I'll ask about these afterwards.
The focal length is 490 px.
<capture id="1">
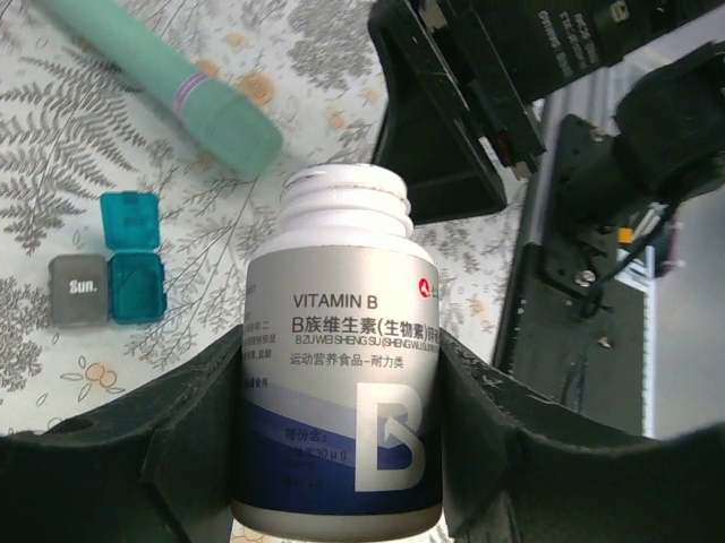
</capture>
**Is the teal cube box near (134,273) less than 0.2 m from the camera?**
no

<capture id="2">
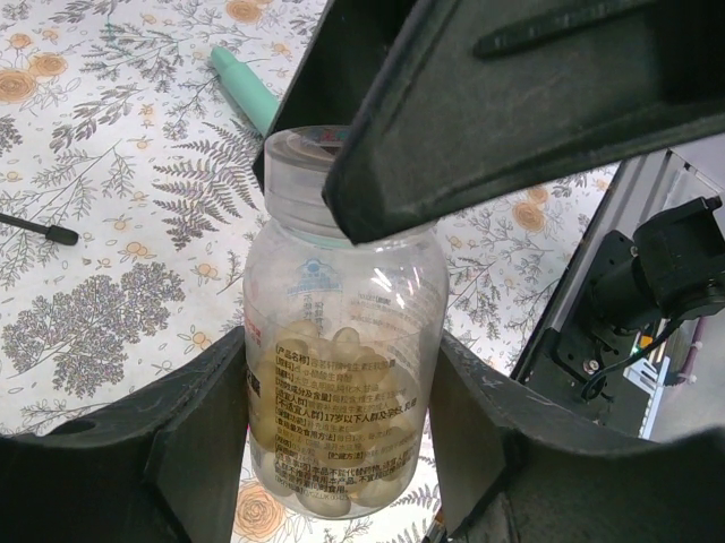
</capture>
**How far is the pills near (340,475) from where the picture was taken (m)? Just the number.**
0.114

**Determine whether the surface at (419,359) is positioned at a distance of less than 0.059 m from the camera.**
no

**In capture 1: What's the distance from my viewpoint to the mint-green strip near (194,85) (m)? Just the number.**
0.312

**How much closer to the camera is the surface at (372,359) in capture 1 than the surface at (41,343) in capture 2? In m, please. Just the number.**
0.243

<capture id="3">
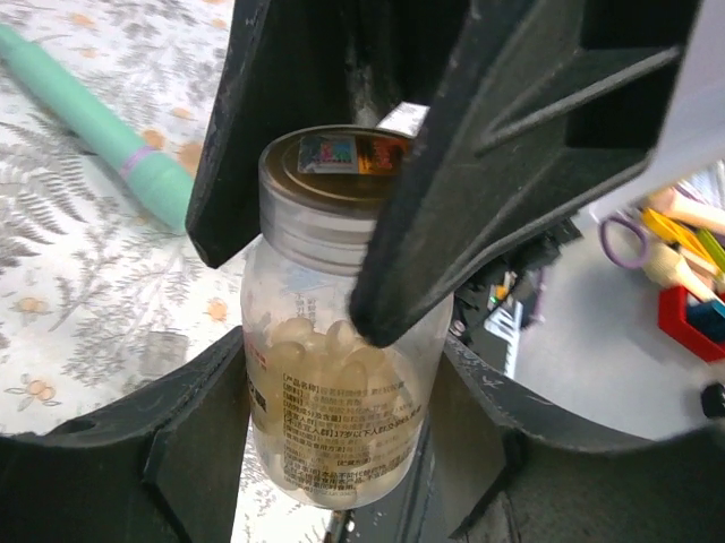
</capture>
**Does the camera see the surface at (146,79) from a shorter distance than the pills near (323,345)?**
no

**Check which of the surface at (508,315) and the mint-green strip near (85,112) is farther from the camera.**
surface at (508,315)

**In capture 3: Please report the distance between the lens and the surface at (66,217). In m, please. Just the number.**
0.374

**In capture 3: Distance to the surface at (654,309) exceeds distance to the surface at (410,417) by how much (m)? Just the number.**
0.562

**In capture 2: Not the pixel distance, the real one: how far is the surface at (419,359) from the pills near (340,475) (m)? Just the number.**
0.034

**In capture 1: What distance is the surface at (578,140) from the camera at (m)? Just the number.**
0.476

